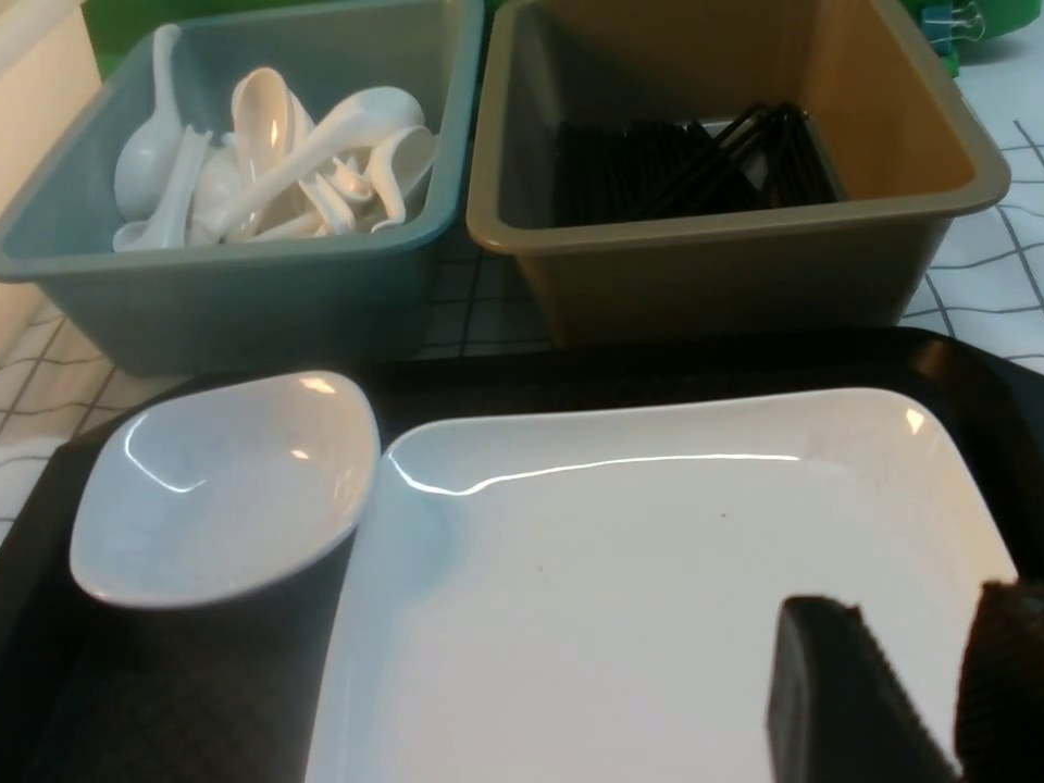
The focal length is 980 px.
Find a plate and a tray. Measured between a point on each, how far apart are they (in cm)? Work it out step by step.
Plate: pixel (585, 550), depth ≈ 41.2 cm
Tray: pixel (77, 692), depth ≈ 39.1 cm
Difference across the image ≈ 20.8 cm
Depth difference = 41.2 − 39.1 = 2.1 cm
Total distance = √(difference across the image² + depth difference²) = √(20.8² + 2.1²) = 20.9 cm
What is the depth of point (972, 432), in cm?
43.3
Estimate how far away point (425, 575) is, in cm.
41.0
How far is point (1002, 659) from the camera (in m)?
0.10
